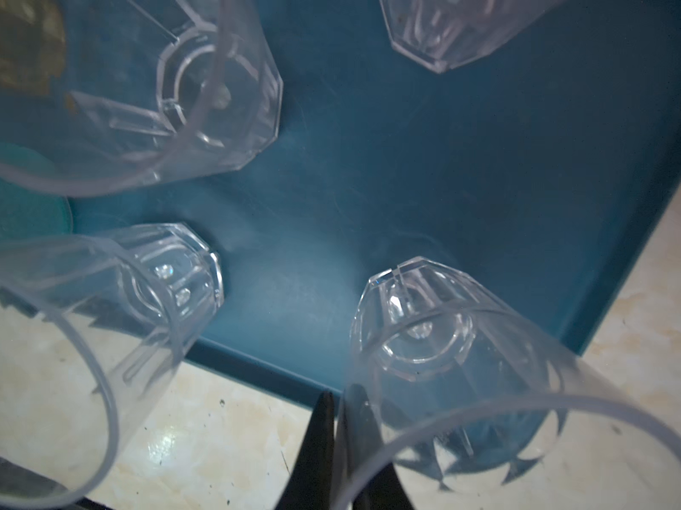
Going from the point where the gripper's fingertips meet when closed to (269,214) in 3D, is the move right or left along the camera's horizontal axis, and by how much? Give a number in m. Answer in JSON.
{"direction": "left", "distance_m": 0.039}

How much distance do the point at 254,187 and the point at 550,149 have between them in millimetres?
157

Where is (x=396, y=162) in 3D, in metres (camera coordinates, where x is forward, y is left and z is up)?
(0.151, -0.029, 0.046)

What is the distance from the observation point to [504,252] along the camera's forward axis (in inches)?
6.25

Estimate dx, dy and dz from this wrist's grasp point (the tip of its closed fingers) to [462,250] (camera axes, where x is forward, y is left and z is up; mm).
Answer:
(63, -68, 49)

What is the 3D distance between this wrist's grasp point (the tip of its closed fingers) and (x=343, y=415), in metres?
0.012

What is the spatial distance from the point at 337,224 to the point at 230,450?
16.6 cm

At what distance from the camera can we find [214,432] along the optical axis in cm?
20.2

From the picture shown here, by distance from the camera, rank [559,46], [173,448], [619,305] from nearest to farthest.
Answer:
[559,46] → [619,305] → [173,448]

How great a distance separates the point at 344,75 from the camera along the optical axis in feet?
0.467

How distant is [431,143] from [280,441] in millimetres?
202

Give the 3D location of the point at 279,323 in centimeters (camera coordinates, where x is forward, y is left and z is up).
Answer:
(17.6, 3.7, -3.8)

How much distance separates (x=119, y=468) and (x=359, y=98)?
0.934 feet

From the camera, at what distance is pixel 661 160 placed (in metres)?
0.144

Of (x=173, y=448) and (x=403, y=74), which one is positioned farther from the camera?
(x=173, y=448)

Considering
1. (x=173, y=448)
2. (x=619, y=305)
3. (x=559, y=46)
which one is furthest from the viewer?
(x=173, y=448)

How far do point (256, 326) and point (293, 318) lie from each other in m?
0.023

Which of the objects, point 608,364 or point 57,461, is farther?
point 57,461

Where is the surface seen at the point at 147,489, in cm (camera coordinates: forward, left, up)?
(21.7, 14.0, -15.9)

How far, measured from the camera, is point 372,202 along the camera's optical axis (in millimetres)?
156

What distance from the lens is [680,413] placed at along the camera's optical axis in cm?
18.1

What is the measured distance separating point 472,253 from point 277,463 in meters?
0.185

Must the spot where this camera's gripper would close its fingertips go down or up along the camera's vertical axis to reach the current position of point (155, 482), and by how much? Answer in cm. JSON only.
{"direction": "down", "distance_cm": 10.6}

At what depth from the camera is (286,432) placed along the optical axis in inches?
7.83

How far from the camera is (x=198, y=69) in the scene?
0.144 m

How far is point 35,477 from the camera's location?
21.9 cm
